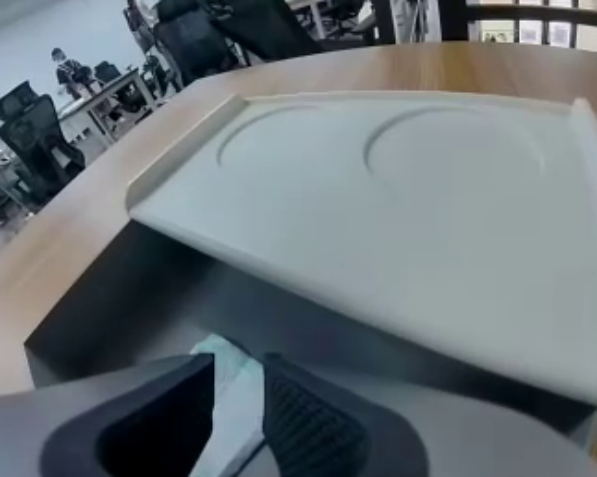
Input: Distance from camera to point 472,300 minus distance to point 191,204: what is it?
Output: -0.064 m
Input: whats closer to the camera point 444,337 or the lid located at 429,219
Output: point 444,337
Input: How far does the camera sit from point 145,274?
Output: 0.186 m
